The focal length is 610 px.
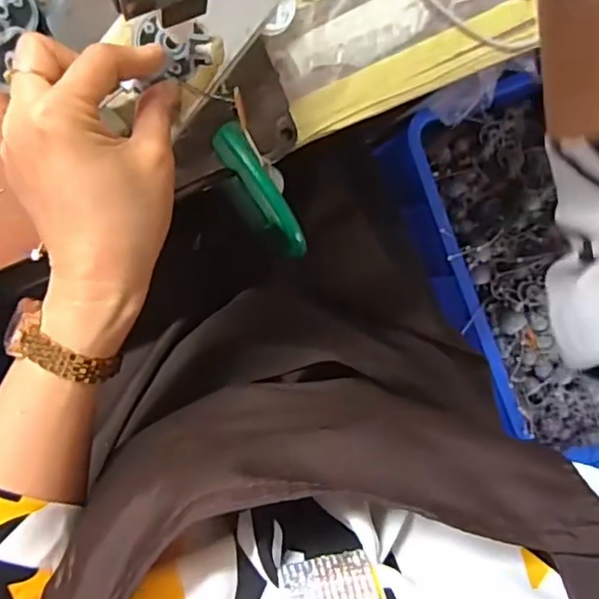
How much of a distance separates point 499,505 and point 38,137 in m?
0.24

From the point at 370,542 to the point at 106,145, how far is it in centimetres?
19.7

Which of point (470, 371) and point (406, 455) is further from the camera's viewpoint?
point (470, 371)

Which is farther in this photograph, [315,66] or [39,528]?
[315,66]

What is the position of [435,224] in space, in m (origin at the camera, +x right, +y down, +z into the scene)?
(0.180, -0.099, 0.809)

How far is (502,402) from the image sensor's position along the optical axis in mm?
853

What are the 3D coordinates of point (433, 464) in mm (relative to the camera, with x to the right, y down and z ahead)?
(56, 69, 256)

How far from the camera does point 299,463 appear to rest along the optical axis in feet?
0.78

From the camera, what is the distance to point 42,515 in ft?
1.01

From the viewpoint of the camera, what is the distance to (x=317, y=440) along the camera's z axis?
0.25 metres

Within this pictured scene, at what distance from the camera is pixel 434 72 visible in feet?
1.35

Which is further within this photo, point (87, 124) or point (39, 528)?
point (39, 528)

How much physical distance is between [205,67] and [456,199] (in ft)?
1.95

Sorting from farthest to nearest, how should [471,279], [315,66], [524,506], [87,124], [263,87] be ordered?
[471,279], [315,66], [263,87], [87,124], [524,506]

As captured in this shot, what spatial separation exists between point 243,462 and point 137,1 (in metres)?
0.18

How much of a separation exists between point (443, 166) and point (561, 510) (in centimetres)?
71.3

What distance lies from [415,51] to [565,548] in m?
0.32

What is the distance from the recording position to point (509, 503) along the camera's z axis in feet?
0.78

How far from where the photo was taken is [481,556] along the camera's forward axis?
23.5cm

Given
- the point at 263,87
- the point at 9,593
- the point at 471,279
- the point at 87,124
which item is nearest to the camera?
the point at 87,124

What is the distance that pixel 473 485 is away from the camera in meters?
0.25

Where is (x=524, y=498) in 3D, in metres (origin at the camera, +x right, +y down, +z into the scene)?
(0.088, 0.078, 0.240)

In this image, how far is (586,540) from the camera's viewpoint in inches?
8.70
